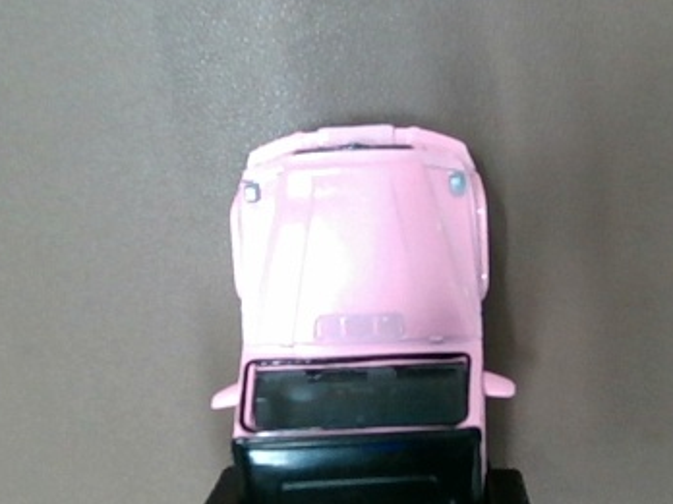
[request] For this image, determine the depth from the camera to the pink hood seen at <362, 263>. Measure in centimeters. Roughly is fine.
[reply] 15
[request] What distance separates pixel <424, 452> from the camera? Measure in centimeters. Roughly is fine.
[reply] 14
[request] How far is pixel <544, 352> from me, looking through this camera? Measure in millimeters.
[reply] 166
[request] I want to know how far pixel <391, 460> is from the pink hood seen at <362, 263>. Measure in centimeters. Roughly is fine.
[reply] 4
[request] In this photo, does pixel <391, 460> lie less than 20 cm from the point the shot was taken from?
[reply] yep
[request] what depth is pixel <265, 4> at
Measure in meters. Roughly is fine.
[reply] 0.16
